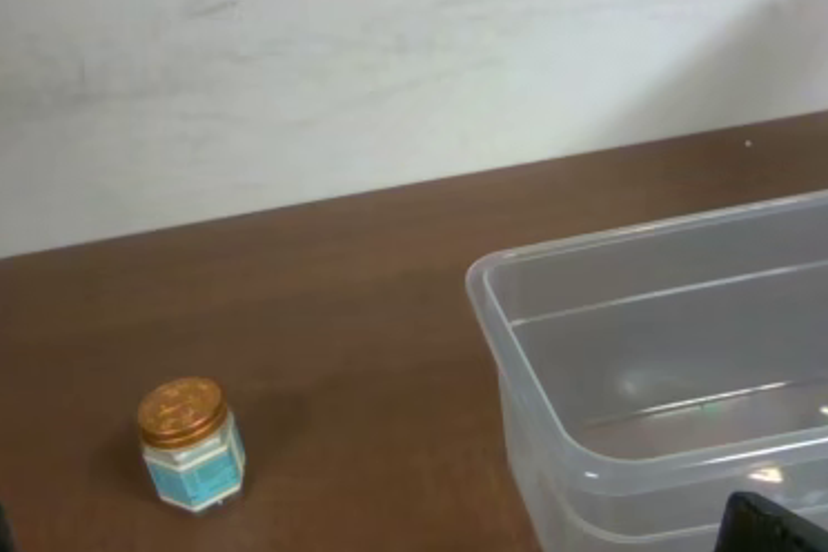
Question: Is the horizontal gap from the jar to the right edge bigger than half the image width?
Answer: yes

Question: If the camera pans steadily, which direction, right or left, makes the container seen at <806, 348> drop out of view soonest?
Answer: left

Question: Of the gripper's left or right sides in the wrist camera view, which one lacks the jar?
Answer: right

